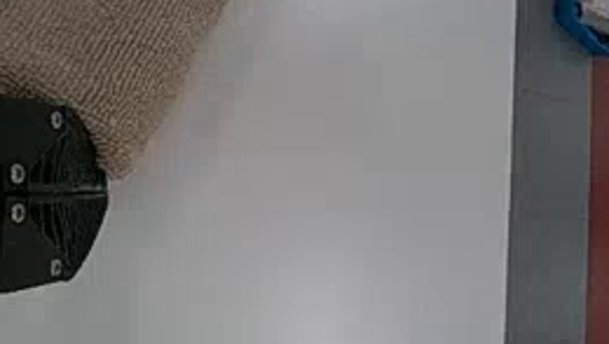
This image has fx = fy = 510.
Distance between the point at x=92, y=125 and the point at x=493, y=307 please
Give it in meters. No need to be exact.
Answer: about 0.29 m
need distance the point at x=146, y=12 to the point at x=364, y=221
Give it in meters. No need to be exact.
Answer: about 0.17 m
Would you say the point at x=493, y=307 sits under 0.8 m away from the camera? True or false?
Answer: true
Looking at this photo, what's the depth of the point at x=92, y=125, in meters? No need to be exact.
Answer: about 0.20 m
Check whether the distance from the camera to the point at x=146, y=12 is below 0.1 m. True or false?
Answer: false
